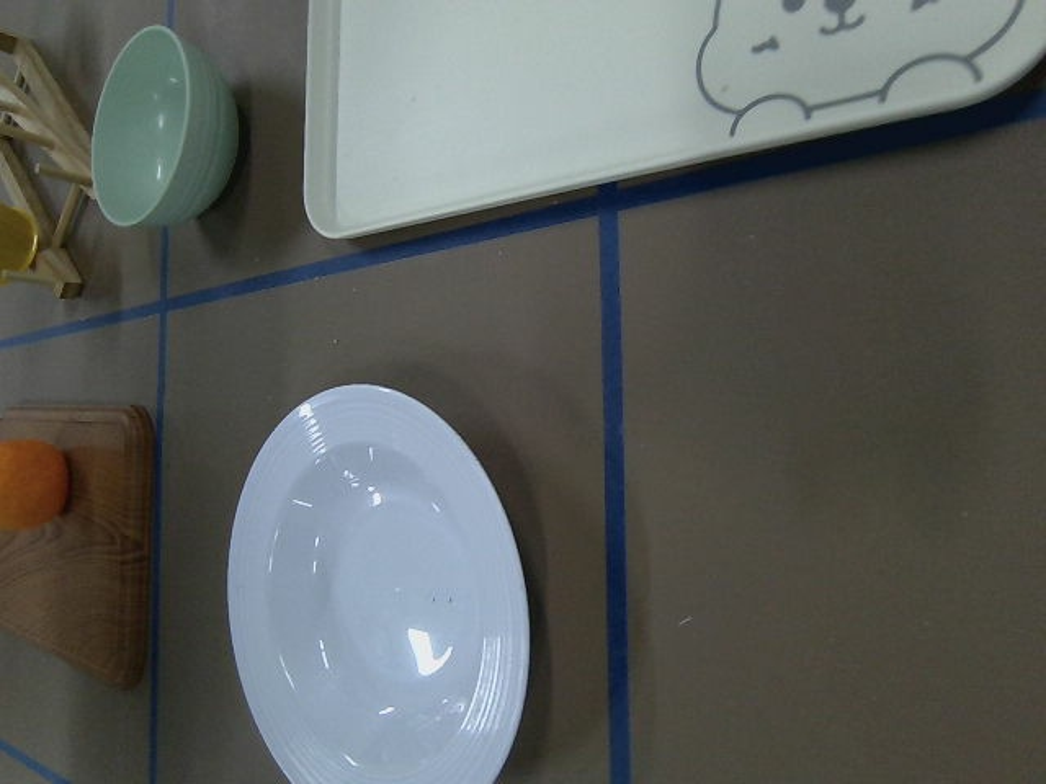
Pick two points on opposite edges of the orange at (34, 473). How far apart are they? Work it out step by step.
Physical span ≈ 7.0 cm
Edge pixels: (34, 441), (34, 526)
Span in the image = 526 - 441 = 85 px
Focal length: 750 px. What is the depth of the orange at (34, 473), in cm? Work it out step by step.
Depth = focal length · physical span / span in the image = 750 · 7.0 / 85 = 61.8 cm
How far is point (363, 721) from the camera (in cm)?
39.8
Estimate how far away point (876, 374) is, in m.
0.271
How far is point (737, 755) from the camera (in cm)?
29.5
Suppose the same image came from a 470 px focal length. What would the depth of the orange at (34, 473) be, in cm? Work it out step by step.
Depth = focal length · physical span / span in the image = 470 · 7.0 / 85 = 38.7 cm
